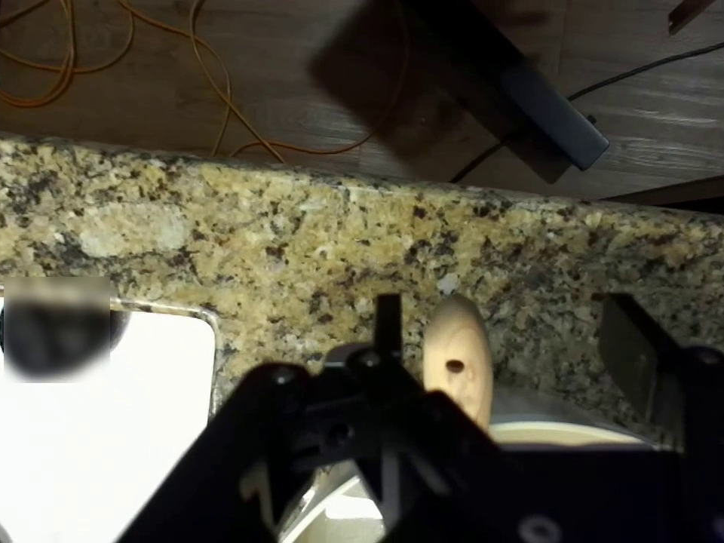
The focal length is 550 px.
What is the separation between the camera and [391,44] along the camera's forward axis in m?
1.158

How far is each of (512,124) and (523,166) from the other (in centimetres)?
9.0

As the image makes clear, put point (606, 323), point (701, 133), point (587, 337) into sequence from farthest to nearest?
point (701, 133), point (587, 337), point (606, 323)

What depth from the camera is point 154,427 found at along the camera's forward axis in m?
0.507

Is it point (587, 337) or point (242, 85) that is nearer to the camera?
point (587, 337)

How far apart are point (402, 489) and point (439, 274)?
0.224m

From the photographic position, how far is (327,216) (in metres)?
0.323

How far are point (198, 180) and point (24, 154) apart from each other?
0.099m

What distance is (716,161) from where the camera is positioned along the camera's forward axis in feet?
3.684

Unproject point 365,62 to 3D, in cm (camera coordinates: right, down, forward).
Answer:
(0.9, -43.8, 116.5)

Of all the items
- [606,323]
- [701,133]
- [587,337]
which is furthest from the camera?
[701,133]

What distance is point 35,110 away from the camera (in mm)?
1211

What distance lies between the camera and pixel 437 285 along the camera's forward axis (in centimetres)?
32.1

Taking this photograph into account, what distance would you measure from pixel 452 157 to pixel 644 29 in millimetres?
483

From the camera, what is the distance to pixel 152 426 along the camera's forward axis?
50.7 cm

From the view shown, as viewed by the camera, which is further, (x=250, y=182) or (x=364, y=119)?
(x=364, y=119)

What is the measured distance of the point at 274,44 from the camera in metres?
1.174

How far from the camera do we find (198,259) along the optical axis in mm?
330

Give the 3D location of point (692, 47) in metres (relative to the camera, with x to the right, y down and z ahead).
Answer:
(0.697, -0.472, 1.115)

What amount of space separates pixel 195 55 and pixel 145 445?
919 mm

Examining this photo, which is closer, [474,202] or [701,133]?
[474,202]

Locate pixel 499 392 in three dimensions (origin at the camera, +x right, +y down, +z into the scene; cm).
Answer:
(7.5, 6.6, 29.5)

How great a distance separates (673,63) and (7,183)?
1227mm
